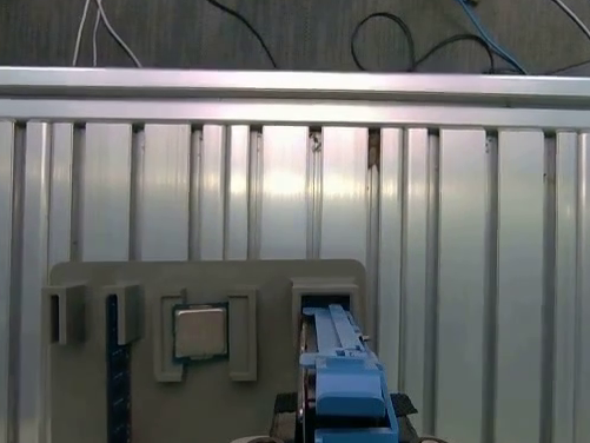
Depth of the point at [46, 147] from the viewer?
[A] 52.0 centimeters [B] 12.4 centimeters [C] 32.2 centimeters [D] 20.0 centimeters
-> C
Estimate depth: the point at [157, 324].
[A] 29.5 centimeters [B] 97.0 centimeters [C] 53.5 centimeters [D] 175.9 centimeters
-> A
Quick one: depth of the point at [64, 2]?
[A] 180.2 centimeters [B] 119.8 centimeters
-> B
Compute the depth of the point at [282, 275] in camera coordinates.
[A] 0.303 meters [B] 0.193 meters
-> A
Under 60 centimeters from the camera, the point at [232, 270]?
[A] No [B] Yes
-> B
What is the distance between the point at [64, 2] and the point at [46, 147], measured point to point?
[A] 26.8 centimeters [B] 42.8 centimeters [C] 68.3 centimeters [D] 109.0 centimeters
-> D
